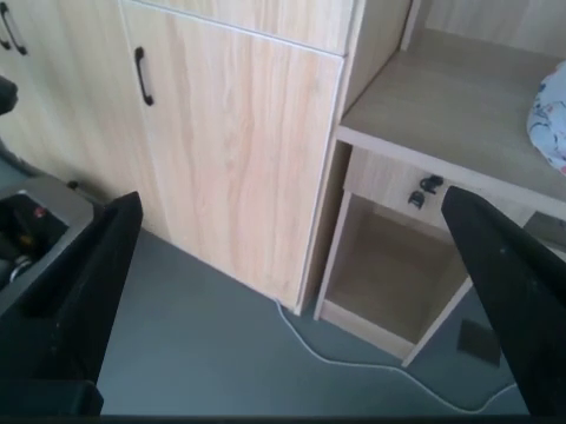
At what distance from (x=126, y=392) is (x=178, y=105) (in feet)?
2.47

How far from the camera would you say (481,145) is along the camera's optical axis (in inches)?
25.59

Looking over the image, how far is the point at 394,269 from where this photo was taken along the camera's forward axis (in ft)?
3.84

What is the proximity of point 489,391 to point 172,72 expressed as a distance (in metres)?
1.11

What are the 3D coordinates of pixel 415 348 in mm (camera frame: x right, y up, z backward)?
(333, -346, -1009)

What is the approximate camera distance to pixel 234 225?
99.7 centimetres

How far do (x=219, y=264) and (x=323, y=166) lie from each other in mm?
564

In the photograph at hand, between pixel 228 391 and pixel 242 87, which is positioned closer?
pixel 242 87

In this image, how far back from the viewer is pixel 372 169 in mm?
697

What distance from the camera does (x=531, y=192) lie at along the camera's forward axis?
587 mm

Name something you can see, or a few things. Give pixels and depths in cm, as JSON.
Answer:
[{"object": "cabinet", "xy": [230, 140], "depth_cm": 80.5}]

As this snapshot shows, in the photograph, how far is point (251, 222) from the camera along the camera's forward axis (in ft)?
3.11

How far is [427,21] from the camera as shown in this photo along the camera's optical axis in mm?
917

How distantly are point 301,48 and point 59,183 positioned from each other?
0.93m

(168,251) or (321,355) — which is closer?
(321,355)

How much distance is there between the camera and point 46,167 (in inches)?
54.33

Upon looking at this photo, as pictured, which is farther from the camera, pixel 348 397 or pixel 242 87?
pixel 348 397

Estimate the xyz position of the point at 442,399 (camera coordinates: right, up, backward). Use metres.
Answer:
(0.415, -0.494, -1.045)
